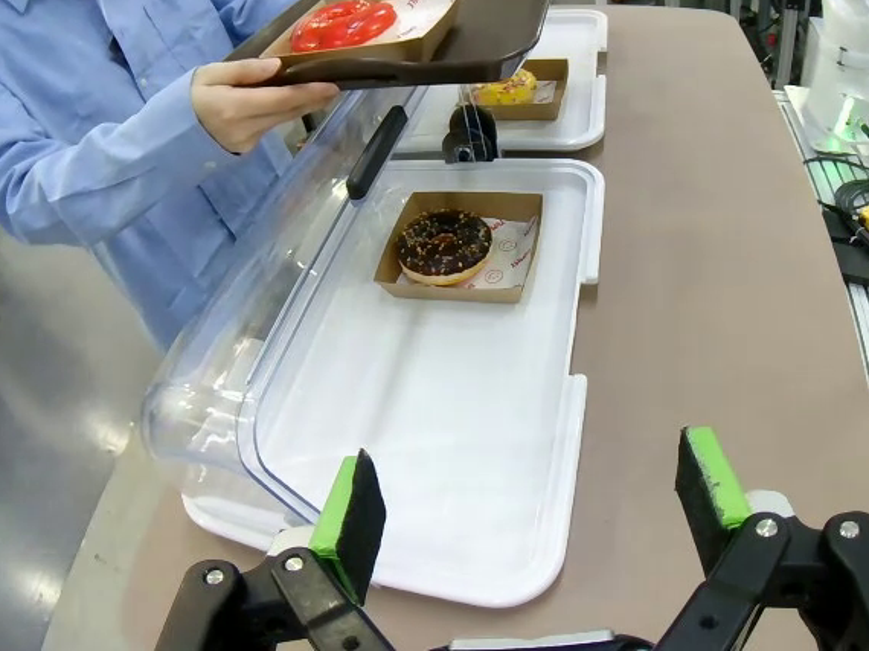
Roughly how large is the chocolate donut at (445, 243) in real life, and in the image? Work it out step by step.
Physical span ≈ 8.9 cm
Edges: (398, 246), (490, 246)
Span in pixels = 490 - 398 = 92 px
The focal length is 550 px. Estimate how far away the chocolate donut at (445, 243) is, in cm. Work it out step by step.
Distance = focal length · physical span / span in pixels = 550 · 8.9 / 92 = 53.2 cm
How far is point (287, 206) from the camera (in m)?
0.344
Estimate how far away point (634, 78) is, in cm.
76.1
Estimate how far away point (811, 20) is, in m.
1.760
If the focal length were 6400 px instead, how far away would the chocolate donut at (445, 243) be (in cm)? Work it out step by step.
Distance = focal length · physical span / span in pixels = 6400 · 8.9 / 92 = 619.1 cm
